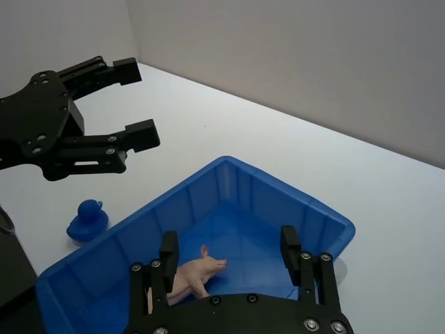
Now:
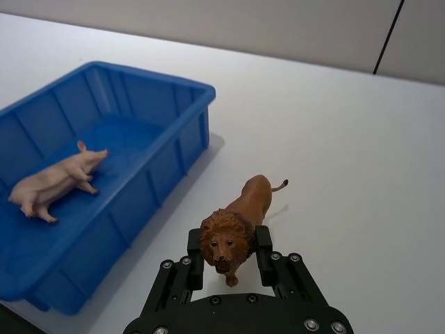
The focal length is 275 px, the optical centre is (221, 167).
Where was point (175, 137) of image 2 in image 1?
hidden
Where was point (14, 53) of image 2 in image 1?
[151, 110]
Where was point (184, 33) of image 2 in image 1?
[308, 110]
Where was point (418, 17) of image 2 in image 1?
out of view
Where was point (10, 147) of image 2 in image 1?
[144, 238]
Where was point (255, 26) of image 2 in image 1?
[393, 121]
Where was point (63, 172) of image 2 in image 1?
[185, 282]
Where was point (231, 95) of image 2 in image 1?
[357, 204]
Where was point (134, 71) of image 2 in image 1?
[266, 178]
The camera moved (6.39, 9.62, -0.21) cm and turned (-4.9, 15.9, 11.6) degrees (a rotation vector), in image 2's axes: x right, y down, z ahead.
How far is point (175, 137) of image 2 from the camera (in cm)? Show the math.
Same point in image 1: hidden, so can't triangulate
Estimated depth ≈ 23.9 cm
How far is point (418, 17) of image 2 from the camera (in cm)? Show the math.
Same point in image 1: out of view, so can't triangulate
Estimated depth ≈ 38.1 cm
